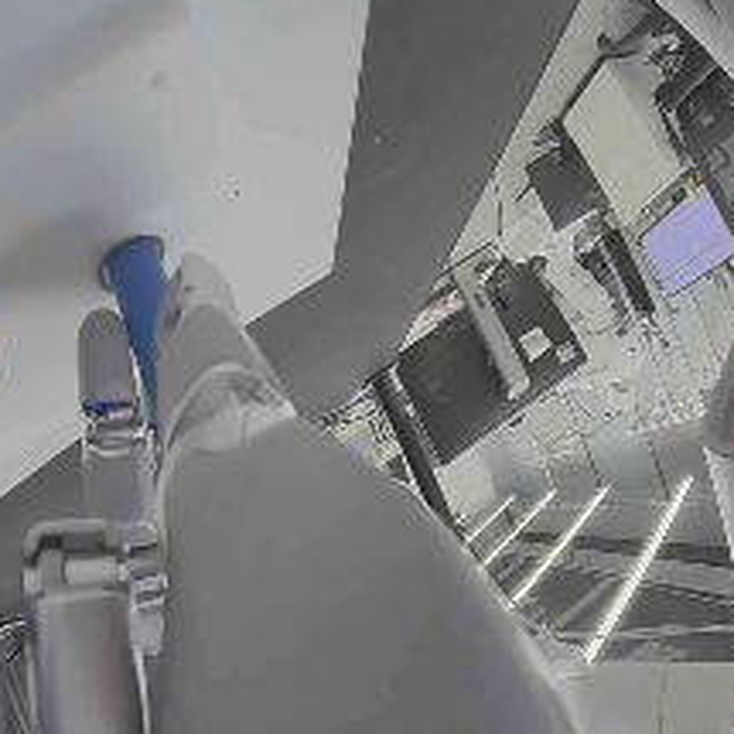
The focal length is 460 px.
**Question:** What's the depth of the point at (486,141) in this frame in cm?
**Answer:** The depth is 23.4 centimetres.

**Question:** Am I right that the point at (346,165) is closer to the camera than the point at (11,172), or not? Reply YES or NO.
**Answer:** NO

**Question:** Estimate the real-world distance between the point at (469,332) and the point at (69,216). In cm, please.
**Answer:** I'd say 129.7 centimetres.

